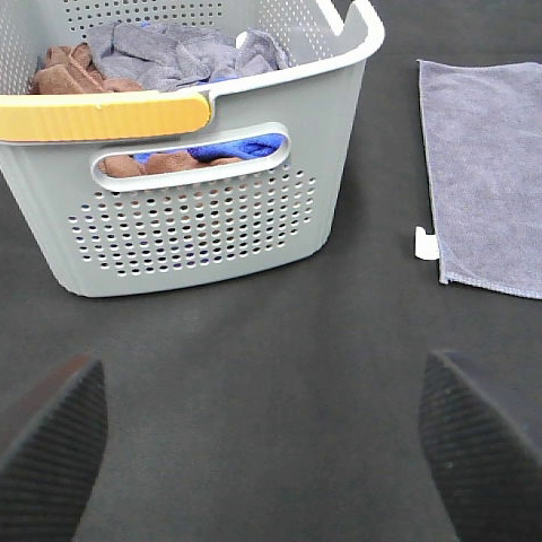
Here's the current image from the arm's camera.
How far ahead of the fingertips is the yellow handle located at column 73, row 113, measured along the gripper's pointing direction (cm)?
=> About 19.8 centimeters
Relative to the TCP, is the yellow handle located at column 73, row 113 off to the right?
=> No
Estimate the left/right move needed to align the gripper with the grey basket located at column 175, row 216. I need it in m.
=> 0.055 meters to the left
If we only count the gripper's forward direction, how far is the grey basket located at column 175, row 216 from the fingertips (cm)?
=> About 25.7 centimeters
